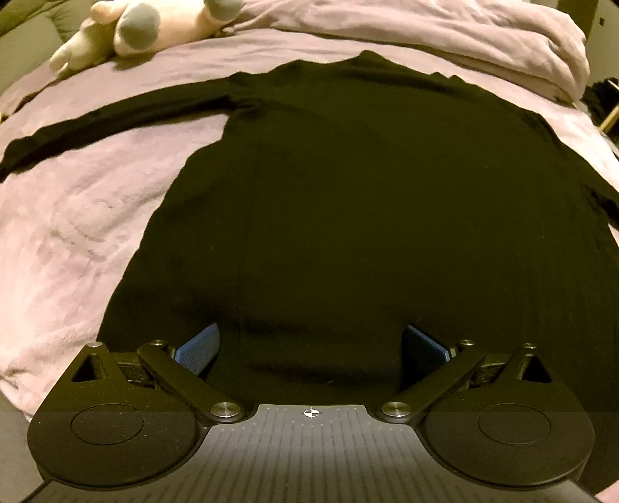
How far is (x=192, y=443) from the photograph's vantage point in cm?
4.8

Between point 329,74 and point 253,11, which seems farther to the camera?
point 253,11

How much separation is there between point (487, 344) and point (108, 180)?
0.307m

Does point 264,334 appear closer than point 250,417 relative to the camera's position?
No

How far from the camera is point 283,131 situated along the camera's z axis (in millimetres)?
226

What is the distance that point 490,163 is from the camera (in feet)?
0.743

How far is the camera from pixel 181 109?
0.256 meters

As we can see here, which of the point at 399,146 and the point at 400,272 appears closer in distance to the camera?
the point at 400,272

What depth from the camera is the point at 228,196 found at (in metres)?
0.179

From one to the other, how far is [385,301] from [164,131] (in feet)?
0.851

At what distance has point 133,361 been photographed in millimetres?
79

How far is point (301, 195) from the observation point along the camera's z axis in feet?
0.608

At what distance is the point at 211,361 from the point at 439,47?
0.685 m

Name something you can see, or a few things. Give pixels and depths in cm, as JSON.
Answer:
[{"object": "fuzzy lilac blanket", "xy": [77, 231], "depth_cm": 17.9}, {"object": "whole black shirt", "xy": [329, 201], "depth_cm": 18.3}]

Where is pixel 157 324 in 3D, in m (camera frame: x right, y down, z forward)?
(-0.080, 0.037, 0.136)

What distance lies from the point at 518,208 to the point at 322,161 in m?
0.168

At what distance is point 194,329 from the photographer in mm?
136

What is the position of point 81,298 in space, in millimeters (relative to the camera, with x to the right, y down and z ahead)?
(-164, 31, 160)
